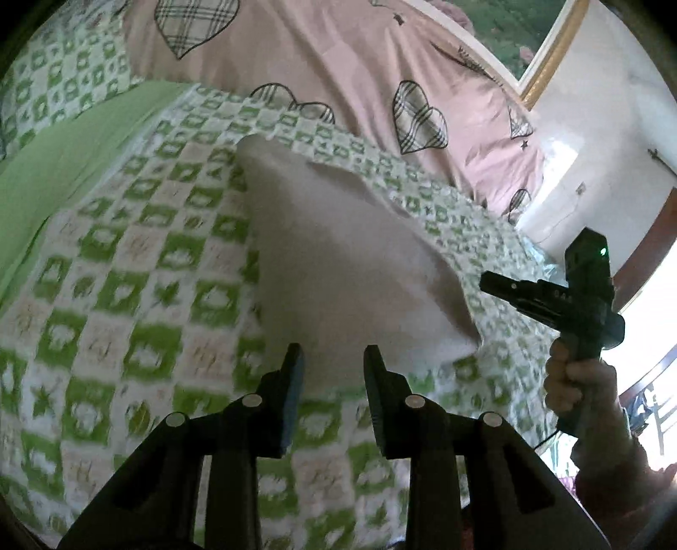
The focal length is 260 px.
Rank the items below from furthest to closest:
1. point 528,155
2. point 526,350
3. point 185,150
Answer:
point 528,155 → point 526,350 → point 185,150

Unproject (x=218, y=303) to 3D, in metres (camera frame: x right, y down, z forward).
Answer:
(-0.095, 0.017, 0.202)

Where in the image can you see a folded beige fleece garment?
(347, 254)

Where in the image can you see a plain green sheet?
(63, 148)

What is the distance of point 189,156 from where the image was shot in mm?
298

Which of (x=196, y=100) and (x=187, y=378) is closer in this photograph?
(x=187, y=378)

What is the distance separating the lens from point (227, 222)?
265 millimetres

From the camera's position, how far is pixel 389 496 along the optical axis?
155mm

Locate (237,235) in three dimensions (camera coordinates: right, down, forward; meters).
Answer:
(-0.102, -0.051, 0.261)

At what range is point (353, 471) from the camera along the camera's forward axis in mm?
158

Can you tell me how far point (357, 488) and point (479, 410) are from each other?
183 millimetres

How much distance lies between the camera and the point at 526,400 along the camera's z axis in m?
0.278

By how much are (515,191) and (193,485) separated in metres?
1.097

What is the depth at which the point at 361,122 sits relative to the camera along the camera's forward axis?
54.7 cm

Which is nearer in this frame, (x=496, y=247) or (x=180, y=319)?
(x=180, y=319)

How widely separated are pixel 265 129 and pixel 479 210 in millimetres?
674

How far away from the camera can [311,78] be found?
447 millimetres

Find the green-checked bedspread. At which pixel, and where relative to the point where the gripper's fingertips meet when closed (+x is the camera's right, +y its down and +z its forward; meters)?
[140,296], offset (-0.154, -0.025, 0.036)

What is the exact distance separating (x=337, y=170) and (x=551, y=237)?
5.626 ft

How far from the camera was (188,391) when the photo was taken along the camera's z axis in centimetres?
14.5
